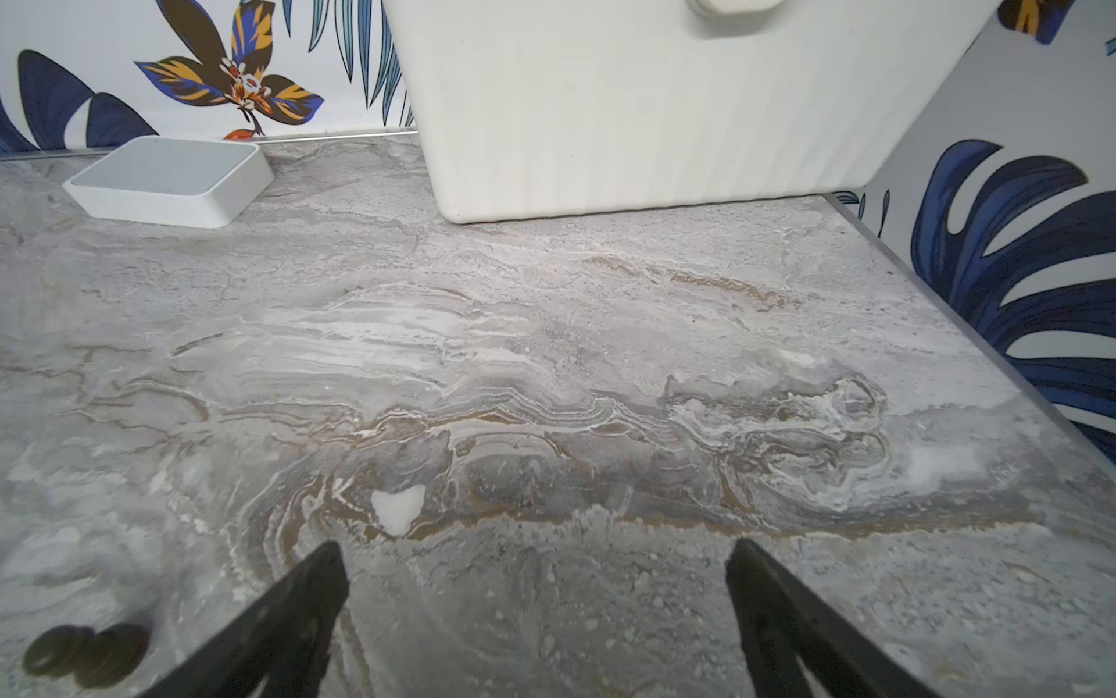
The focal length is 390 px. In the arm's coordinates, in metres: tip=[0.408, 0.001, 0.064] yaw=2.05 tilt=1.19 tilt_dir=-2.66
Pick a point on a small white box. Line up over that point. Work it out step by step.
Small white box: pixel (160, 180)
Where the gripper would land: (540, 608)
Error right in the image ≈ -0.260 m
Error up in the image ≈ 0.221 m
Image right, in the arm's axes = (cos(yaw), sin(yaw)) = (cos(2.05), sin(2.05)) = (-0.461, 0.887)
Image up, in the arm's axes = (-sin(yaw), cos(yaw)) = (-0.887, -0.461)
Move = error right × image right + error up × image up = -0.260 × (-0.461, 0.887) + 0.221 × (-0.887, -0.461) = (-0.076, -0.333) m
New position = tip + move = (0.408, 0.001) + (-0.076, -0.333) = (0.332, -0.332) m
Distance to move = √((-0.076)² + (-0.333)²) = 0.342 m
Lined up already (within 0.02 m)? 0.342 ≥ 0.02, so no
